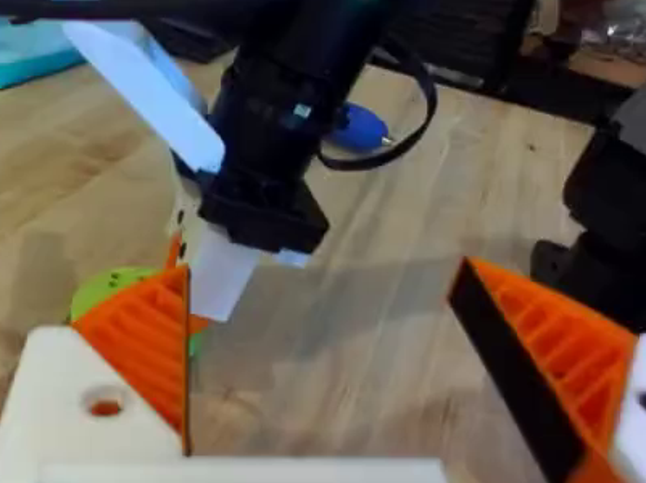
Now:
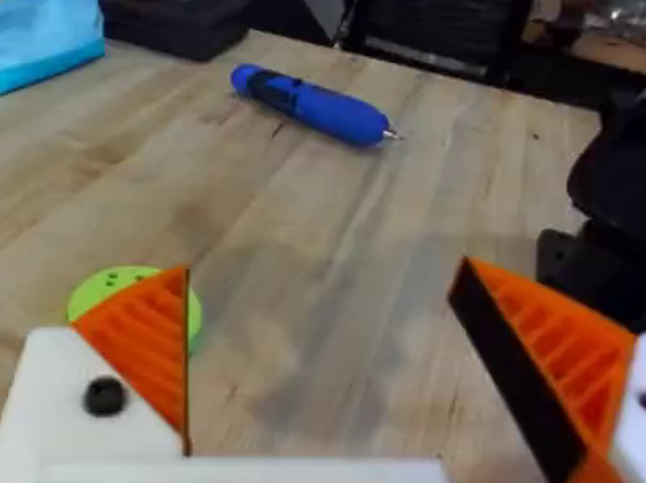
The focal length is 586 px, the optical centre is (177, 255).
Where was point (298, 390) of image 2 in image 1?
[293, 392]
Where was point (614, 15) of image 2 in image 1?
[610, 31]
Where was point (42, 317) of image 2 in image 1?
[39, 313]
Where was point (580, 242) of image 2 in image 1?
[575, 253]
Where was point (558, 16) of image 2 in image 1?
[555, 30]
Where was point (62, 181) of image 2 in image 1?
[60, 177]
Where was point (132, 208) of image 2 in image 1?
[131, 206]
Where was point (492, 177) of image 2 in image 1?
[488, 187]
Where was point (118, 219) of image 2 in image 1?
[116, 217]
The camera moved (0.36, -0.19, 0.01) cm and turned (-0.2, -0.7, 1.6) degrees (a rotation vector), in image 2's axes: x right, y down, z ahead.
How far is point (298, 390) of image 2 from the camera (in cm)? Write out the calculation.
Match in image 1: (293, 392)
Lens distortion: small
With the camera's turn undone = (293, 392) rotated by (0.2, 0.7, -1.6) degrees = (304, 387)
Parallax in x = 304 − 298 = 6 px, too small to triangulate
Depth by eye ≈ 36.9 cm
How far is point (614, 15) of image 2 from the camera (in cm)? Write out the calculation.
Match in image 1: (610, 31)
Lens distortion: small
With the camera's turn undone = (610, 31) rotated by (0.2, 0.7, -1.6) degrees = (615, 14)
Parallax in x = 615 − 614 = 1 px, too small to triangulate
Depth by eye ≈ 152.6 cm
